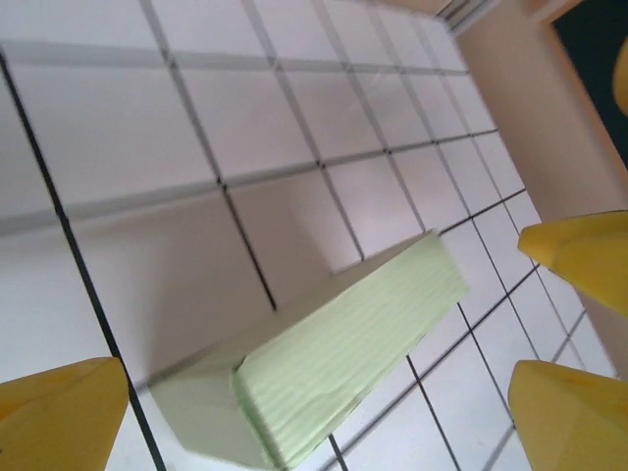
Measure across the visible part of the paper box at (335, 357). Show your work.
Actual size ≈ 17.3 cm
Opposite edges: (187, 448), (461, 280)
Size in pixels = √((461 − 187)² + (448 − 280)²) = 321 px
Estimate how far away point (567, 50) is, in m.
0.566
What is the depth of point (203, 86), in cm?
29.0
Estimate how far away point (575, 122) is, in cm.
57.7
